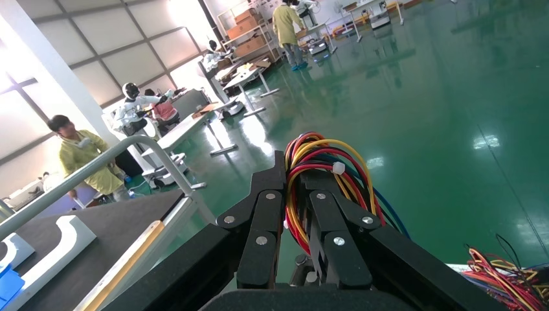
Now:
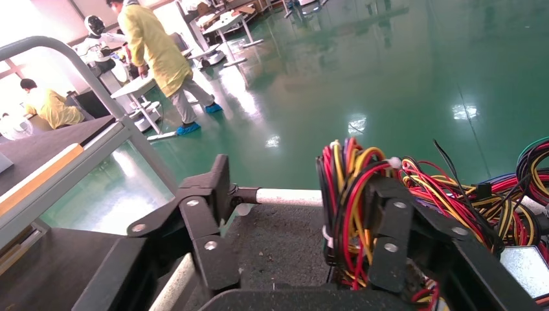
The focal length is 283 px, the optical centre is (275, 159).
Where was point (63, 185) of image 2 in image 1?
[152, 259]
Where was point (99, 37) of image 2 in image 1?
[134, 100]
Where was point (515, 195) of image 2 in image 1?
out of view
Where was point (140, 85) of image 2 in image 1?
[171, 142]
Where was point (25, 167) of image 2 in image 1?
[111, 242]
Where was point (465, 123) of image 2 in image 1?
[490, 158]
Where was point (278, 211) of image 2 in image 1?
hidden
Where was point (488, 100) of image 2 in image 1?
[510, 134]
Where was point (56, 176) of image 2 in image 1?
[147, 252]
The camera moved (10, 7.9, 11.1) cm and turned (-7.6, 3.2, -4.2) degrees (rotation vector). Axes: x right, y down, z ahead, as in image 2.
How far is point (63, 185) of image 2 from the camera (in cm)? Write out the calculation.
Same point in image 1: (152, 259)
Lens distortion: small
With the camera's turn undone = (152, 259) rotated by (7.6, -3.2, 4.2) degrees = (132, 211)
Disparity in x = 132 - 63 = 69 px
Pixels from centre = 132 - 275 = -143 px
Depth = (focal length · move right - pixels from centre · move ahead) / disparity = (283 · 10 - (-143) · 11.1) / 69 = (2830 - (-1587.3)) / 69 = 4417.3 / 69 = 64.0 cm
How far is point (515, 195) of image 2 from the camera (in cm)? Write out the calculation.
Same point in image 1: out of view, so can't triangulate
Depth ≈ 26.5 cm
